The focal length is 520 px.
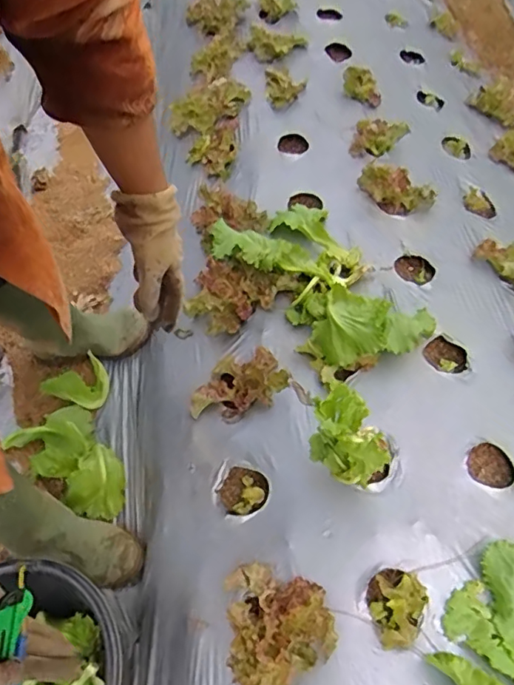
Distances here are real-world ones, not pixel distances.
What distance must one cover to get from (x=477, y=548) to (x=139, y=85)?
697 mm

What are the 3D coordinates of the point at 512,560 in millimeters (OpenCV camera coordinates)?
(341, 291, 688)

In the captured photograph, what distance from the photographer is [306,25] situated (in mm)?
1530

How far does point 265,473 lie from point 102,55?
0.601m

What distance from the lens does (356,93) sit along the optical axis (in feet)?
4.330

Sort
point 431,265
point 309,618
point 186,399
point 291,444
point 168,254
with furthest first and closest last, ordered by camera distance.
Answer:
point 431,265, point 186,399, point 291,444, point 309,618, point 168,254

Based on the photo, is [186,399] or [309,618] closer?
[309,618]

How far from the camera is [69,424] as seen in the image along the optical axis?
3.232 feet

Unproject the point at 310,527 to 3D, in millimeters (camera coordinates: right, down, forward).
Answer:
(78, 271, 756)

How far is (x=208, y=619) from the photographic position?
0.713 m

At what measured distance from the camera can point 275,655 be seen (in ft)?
2.037

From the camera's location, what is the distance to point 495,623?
2.150 ft

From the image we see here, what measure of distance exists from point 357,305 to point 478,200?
1.667 ft

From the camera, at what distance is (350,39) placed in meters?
1.508

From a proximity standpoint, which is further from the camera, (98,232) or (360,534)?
(98,232)

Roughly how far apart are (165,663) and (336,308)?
1.957 ft

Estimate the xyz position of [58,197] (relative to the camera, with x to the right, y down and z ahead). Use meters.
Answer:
(-0.524, -0.382, 1.405)

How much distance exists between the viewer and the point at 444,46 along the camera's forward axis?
1.520 metres

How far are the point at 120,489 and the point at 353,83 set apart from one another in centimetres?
109.5

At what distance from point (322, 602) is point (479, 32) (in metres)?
1.895

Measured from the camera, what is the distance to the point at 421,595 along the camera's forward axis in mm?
673

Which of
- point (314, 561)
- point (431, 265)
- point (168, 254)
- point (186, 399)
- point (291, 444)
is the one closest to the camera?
point (168, 254)

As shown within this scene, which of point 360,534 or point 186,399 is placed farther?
point 186,399
